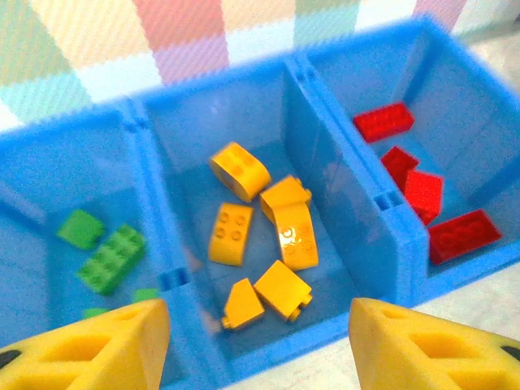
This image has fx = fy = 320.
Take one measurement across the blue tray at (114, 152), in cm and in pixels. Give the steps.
Real span: about 23.6 cm
Edge pixels: (219, 74), (295, 355)
Apparent span = sqrt((295 - 219)^2 + (355 - 74)^2) = 291 px
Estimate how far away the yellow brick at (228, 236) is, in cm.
32.0
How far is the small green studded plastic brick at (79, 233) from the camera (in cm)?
28.4
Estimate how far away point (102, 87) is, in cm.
37.7
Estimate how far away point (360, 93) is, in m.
0.352
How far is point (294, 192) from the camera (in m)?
0.312
